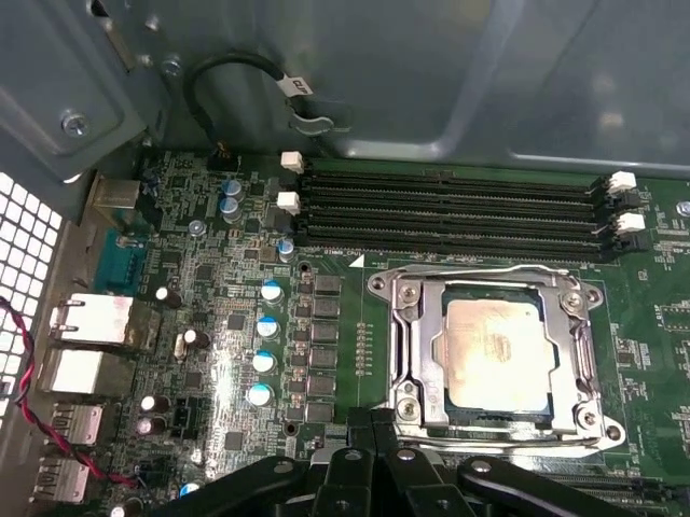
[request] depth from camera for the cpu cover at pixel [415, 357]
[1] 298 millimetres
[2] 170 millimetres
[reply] [2]
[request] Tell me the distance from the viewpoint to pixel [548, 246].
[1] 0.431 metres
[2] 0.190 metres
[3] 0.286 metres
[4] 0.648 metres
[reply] [2]
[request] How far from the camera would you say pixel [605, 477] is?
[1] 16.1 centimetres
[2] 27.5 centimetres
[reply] [1]
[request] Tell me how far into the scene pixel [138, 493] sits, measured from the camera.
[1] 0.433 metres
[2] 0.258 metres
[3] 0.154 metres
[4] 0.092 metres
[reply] [3]
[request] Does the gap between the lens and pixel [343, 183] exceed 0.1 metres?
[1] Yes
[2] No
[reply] [1]
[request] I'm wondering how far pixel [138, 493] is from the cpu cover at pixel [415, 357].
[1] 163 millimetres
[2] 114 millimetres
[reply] [2]
